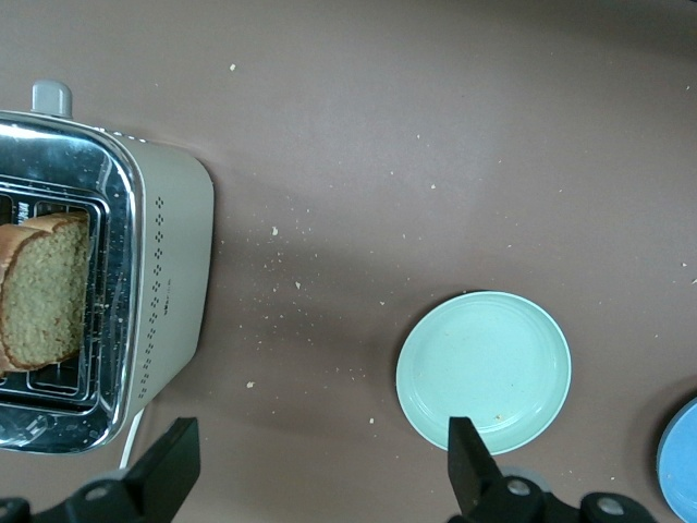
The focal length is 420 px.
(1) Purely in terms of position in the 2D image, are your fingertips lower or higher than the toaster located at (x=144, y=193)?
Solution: lower
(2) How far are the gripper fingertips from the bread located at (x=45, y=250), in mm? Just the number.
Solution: 234
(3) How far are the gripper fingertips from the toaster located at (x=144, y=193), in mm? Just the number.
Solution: 222
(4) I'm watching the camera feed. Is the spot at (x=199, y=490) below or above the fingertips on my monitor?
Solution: below
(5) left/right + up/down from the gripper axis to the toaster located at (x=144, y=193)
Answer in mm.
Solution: 137 to the left / 102 up
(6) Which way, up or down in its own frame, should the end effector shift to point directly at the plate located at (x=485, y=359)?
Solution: down
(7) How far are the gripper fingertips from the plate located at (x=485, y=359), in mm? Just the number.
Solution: 371
